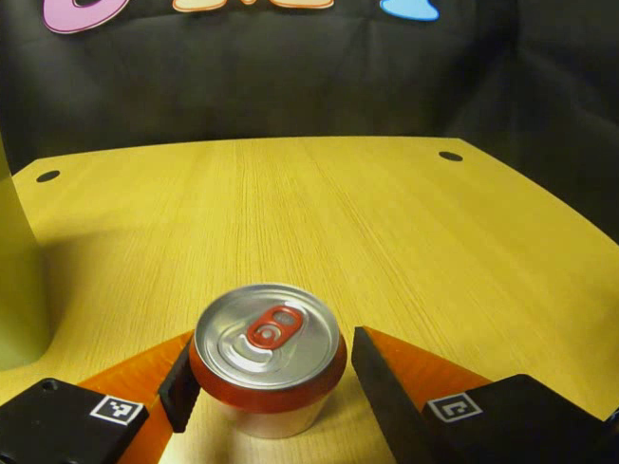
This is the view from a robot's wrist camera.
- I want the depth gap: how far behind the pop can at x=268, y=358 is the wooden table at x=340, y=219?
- 0.264 m
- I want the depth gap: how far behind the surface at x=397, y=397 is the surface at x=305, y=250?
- 0.220 m
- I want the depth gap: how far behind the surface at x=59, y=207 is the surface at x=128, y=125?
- 0.210 m
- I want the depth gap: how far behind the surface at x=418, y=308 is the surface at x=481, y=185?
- 0.227 m
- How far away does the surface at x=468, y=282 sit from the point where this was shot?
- 0.277 m
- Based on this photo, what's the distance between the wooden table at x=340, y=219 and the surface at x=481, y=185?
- 0.307 m
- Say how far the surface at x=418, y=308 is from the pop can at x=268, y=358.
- 0.187 m
